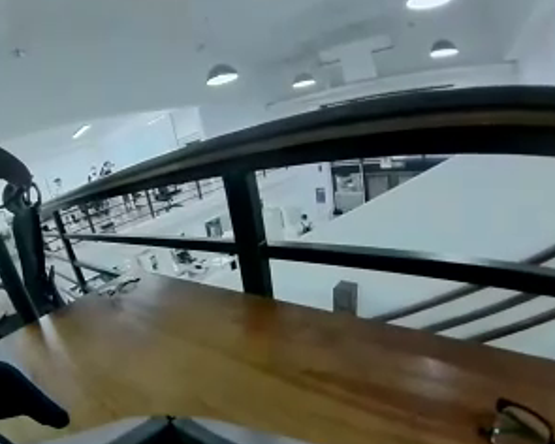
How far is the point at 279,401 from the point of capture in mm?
278

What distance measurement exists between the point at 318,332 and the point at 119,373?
11.57 inches

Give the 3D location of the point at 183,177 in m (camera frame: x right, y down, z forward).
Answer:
(-0.212, -0.109, 0.644)

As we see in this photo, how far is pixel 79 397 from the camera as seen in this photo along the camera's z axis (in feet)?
0.864

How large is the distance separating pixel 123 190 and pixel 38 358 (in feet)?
1.908

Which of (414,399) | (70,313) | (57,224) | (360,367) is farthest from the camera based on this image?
(57,224)

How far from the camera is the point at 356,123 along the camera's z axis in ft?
1.384

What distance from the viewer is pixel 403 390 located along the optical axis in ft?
0.927

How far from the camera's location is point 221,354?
1.175 feet

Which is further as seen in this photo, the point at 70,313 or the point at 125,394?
the point at 70,313

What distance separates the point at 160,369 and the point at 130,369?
50 millimetres

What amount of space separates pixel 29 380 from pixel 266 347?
0.295m

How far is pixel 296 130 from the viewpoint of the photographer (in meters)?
0.472

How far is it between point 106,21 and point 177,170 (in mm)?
4049

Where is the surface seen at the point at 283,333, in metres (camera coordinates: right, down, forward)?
(0.014, 0.158, 0.399)

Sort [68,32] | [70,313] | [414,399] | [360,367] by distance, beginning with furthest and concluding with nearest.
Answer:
1. [68,32]
2. [70,313]
3. [360,367]
4. [414,399]

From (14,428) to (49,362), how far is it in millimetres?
155

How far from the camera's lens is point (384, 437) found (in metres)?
0.228

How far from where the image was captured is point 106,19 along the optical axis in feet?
9.968

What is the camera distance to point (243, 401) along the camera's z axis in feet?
0.909

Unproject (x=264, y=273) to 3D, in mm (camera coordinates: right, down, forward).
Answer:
(-25, 109, 611)

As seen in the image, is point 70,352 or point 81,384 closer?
point 81,384

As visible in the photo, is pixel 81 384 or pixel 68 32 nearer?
pixel 81 384
